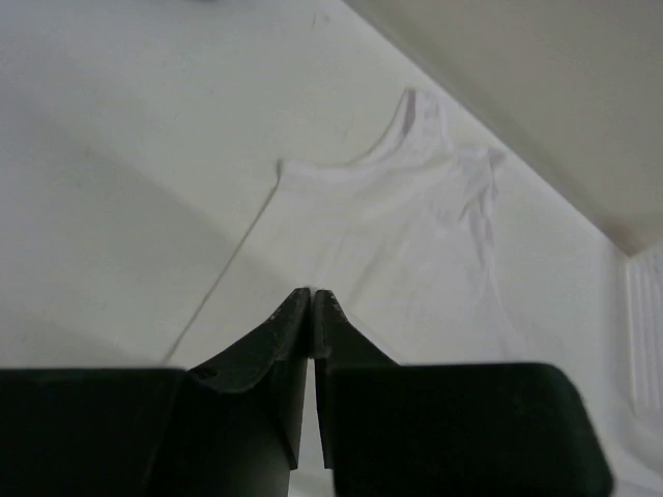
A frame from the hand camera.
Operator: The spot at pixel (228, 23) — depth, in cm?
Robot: 38.3 centimetres
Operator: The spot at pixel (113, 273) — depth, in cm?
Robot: 27.4 centimetres
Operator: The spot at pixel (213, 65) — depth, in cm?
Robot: 36.2 centimetres
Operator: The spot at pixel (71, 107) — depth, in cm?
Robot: 28.9 centimetres
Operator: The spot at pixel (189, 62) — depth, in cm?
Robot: 34.9 centimetres
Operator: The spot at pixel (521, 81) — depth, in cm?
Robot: 52.6 centimetres
